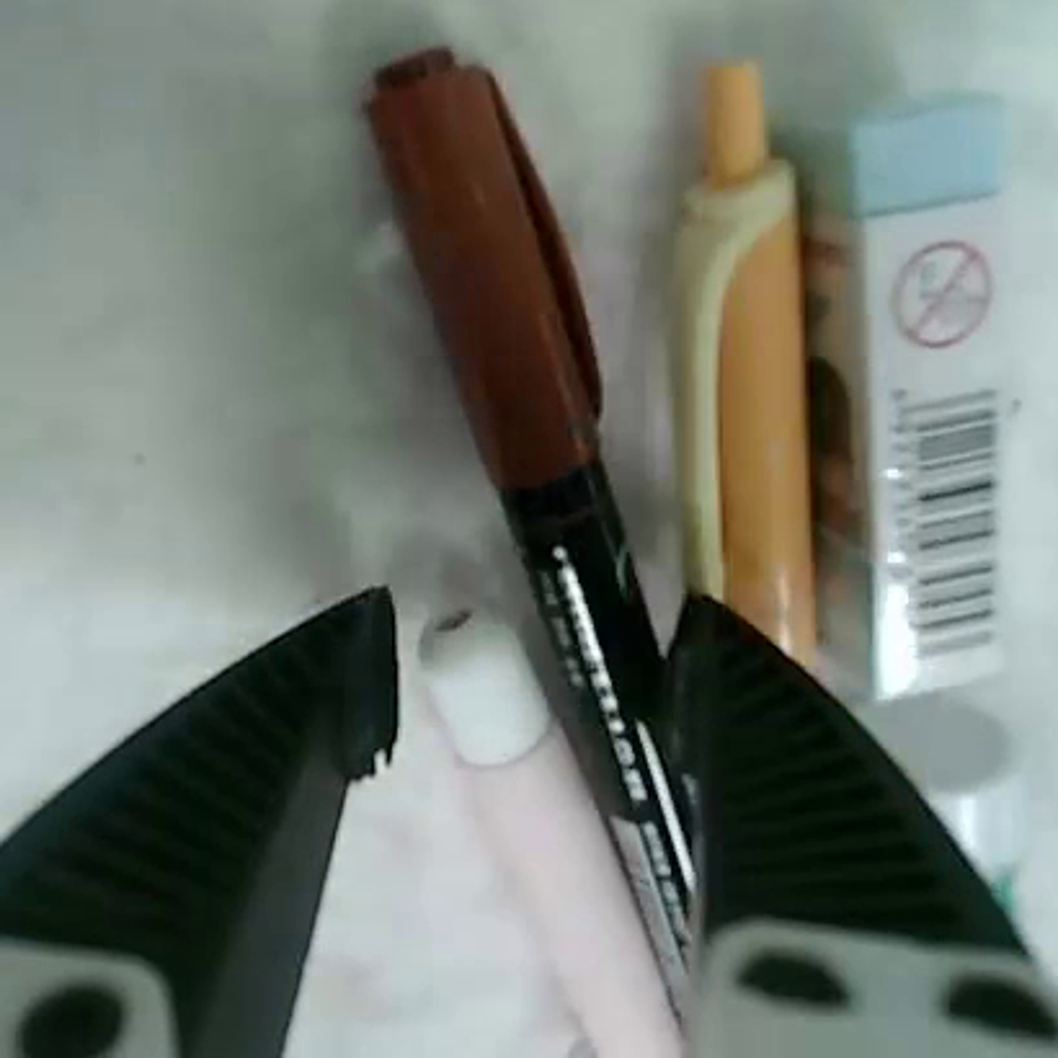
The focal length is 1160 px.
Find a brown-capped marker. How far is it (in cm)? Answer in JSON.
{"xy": [501, 310], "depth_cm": 11.9}
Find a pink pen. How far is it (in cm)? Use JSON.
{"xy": [512, 816], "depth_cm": 14.1}
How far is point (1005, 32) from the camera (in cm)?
12.8
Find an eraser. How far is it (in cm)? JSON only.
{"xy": [912, 388], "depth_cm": 12.1}
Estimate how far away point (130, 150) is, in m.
0.12
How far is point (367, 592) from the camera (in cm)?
13.0
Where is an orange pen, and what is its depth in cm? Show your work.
Position in the image: (747, 388)
Opposite edges: (673, 367), (807, 362)
Apparent span = √((807 − 673)² + (367 − 362)²) = 134 px
Physical span ≈ 1.5 cm
Distance from the camera = focal length × physical span / apparent span = 1160 × 1.5 / 134 = 13.0 cm
